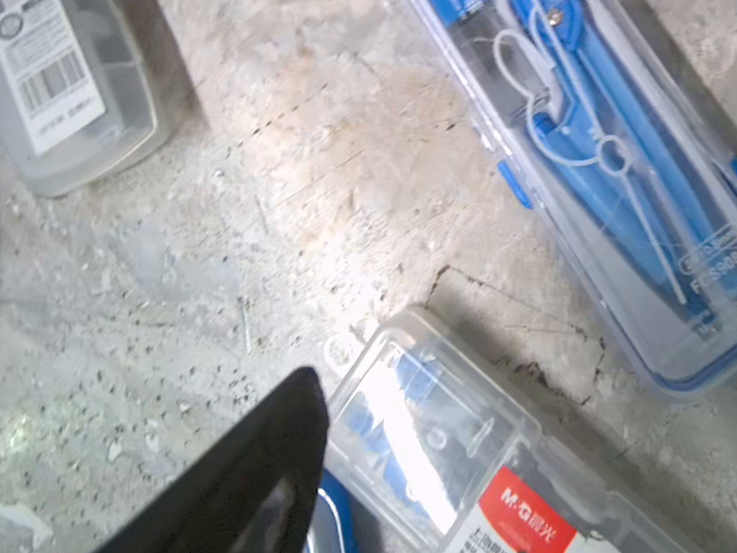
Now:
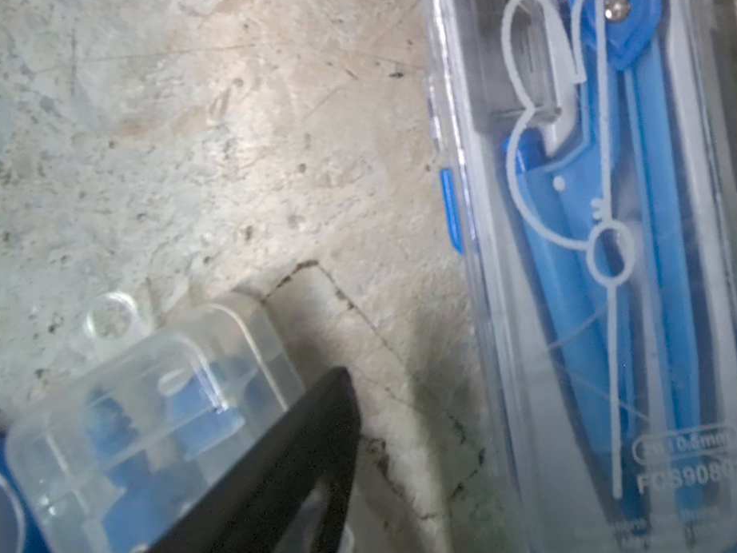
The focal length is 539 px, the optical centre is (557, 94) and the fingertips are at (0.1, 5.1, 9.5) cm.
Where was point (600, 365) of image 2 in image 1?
[636, 225]
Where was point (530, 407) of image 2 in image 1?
[607, 275]
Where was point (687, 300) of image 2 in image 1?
[672, 161]
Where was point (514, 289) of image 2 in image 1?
[567, 208]
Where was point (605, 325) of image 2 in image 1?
[629, 200]
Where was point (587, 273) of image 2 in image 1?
[604, 174]
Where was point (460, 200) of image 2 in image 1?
[515, 173]
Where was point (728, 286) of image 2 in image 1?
[695, 144]
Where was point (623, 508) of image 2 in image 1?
[690, 308]
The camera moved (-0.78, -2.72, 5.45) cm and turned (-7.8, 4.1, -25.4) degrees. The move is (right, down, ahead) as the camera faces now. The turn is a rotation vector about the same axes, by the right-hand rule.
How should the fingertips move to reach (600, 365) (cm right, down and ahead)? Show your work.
Same point in image 1: (636, 225)
Lens distortion: small
Corrected for the turn = (636, 225) rotated by (7.8, -4.1, 25.4) degrees = (551, 163)
Parallax in y = 163 - 365 = -202 px
Pixels from centre = 163 - 94 = 69 px
Depth = (focal length * move down - pixels from centre * move ahead) / parallax = (539 * (-2.72) - 69 * 5.45) / (-202) = (-1466.08 - 376.05) / (-202) = -1842.13 / (-202) = 9.1 cm
Right of the camera ≈ 0.7 cm
Down from the camera ≈ 4.3 cm
Offset = (right, down, depth) - fingertips = (0.7, 4.3, 9.1) - (0.1, 5.1, 9.5) = (0.6, -0.8, -0.4) cm
Would closing now pinch that exact spot? yes
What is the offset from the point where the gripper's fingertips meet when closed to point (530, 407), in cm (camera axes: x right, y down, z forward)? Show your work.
Same point in image 1: (607, 275)
Lens distortion: small
Corrected for the turn = (607, 275) rotated by (7.8, -4.1, 25.4) degrees = (505, 194)
Parallax in y = 194 - 407 = -213 px
Pixels from centre = 194 - 94 = 100 px
Depth = (focal length * move down - pixels from centre * move ahead) / parallax = (539 * (-2.72) - 100 * 5.45) / (-213) = (-1466.08 - 545) / (-213) = -2011.08 / (-213) = 9.4 cm
Right of the camera ≈ -0.5 cm
Down from the camera ≈ 5.1 cm
Offset = (right, down, depth) - fingertips = (-0.5, 5.1, 9.4) - (0.1, 5.1, 9.5) = (-0.6, 0.0, -0.1) cm
Would closing now pinch that exact spot? yes
